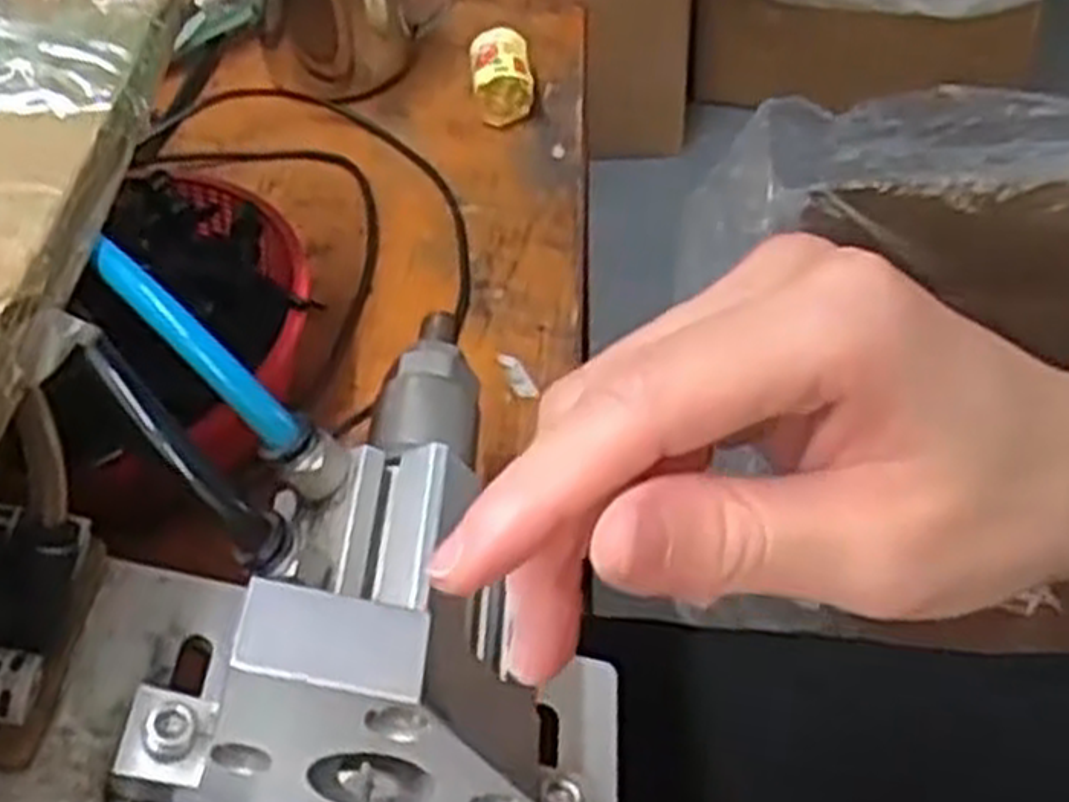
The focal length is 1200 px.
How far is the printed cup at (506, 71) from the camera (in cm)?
50.3
